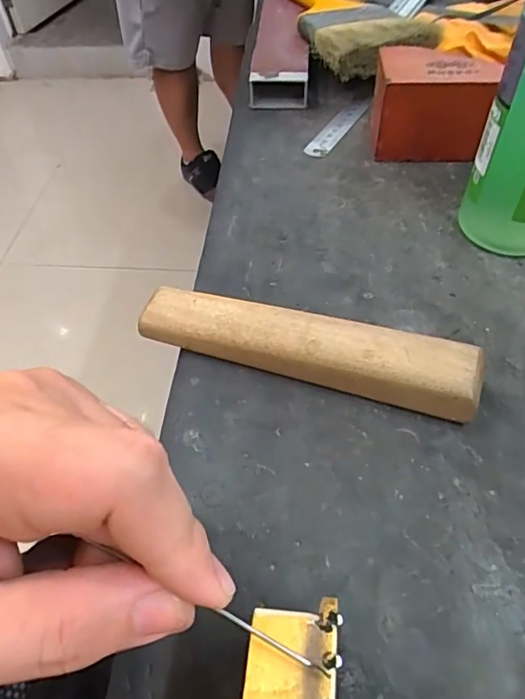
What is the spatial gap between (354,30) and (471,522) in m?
0.431

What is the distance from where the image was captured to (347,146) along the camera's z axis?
1.379 feet

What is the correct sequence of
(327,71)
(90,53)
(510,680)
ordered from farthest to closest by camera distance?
(90,53), (327,71), (510,680)

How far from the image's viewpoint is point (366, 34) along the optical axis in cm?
45.4

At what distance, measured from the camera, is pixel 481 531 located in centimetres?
22.0

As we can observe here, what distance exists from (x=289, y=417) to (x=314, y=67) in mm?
361

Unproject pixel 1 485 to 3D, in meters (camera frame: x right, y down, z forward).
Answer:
(-0.061, 0.032, 0.121)

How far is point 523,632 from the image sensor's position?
0.195 meters

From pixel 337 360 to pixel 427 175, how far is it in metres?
0.215

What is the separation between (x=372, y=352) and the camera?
24.6 centimetres

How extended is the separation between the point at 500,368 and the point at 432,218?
131 millimetres

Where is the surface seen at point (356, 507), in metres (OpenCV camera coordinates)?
(0.042, 0.071, 0.229)

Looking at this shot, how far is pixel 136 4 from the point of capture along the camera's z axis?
1133 millimetres

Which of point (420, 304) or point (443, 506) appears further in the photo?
point (420, 304)

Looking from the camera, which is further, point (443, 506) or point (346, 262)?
point (346, 262)

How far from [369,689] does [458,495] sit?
0.088 meters

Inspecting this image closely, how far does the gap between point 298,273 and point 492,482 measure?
166mm

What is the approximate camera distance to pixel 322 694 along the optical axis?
139mm

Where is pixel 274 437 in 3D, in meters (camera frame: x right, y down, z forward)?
(0.006, 0.043, 0.252)

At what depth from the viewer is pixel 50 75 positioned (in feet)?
7.341

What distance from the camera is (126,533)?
0.125 m

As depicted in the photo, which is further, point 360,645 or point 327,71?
point 327,71

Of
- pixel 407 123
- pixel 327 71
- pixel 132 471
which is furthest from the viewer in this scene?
pixel 327 71
